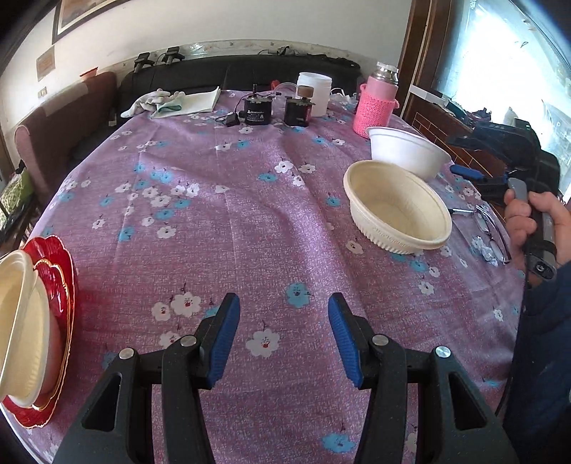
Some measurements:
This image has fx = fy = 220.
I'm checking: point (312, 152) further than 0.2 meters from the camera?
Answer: yes
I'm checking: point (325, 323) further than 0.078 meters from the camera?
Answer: yes
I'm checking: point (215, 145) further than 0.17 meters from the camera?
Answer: yes
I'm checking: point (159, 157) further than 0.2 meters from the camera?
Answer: yes
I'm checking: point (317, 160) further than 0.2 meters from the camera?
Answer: yes
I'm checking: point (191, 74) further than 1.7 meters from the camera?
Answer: no
